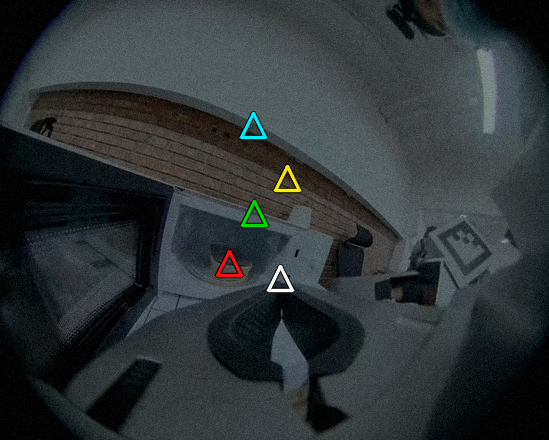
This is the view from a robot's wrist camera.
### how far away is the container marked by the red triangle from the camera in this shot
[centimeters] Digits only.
32.3

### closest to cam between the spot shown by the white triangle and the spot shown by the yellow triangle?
spot shown by the white triangle

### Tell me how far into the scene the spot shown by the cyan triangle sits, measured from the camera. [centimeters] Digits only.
57.5

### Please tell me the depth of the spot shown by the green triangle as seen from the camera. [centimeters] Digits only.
28.8

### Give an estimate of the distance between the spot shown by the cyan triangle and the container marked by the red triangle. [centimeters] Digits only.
64.8

